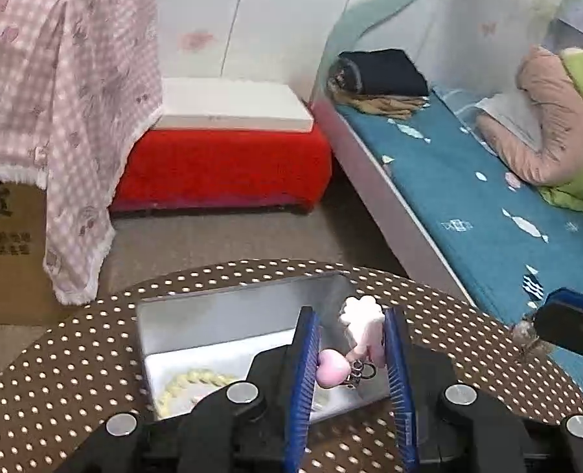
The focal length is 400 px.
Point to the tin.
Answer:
[198, 335]

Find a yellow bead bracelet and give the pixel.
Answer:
[187,382]

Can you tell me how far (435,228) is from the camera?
37.65 inches

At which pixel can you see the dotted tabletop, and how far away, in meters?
(49, 406), 0.220 meters

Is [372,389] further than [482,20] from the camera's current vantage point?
No

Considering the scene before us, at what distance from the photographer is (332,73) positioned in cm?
141.4

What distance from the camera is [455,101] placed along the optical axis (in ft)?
5.234

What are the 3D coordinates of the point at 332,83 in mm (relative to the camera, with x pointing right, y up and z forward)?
(142, 570, 1409)

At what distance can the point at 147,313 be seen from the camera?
0.752ft

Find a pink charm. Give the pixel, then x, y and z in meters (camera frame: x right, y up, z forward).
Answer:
[359, 328], at (0.021, -0.029, 0.124)

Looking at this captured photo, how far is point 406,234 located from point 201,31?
38.89 inches

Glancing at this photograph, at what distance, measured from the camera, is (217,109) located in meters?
1.219

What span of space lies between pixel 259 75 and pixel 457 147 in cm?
79.7

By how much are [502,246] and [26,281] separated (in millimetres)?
1239

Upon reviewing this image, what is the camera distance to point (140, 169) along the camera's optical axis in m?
1.172

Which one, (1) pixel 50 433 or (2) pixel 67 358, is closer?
(1) pixel 50 433

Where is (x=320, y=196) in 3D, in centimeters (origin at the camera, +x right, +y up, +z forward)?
(10.8, 15.1, 150.4)

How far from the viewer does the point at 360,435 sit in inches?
10.06

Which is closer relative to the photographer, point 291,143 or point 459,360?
point 459,360

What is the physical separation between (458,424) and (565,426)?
22mm

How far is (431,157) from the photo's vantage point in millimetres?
1226
